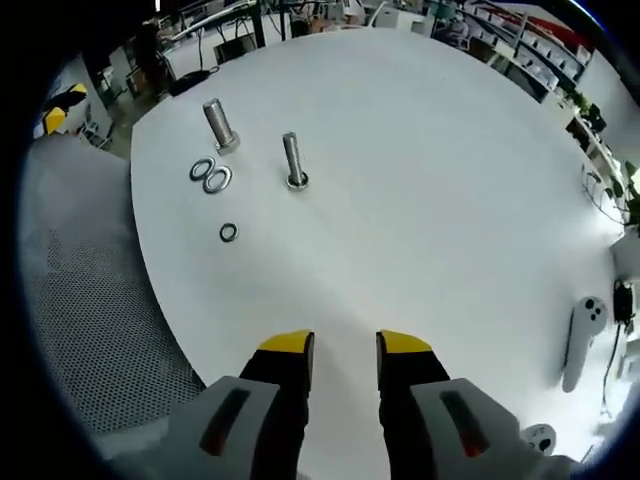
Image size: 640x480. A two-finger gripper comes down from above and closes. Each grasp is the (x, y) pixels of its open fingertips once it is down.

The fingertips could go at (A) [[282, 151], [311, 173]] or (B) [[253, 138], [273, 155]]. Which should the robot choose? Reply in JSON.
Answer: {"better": "A", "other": "misses"}

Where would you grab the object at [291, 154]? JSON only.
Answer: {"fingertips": [[272, 161], [317, 166]]}

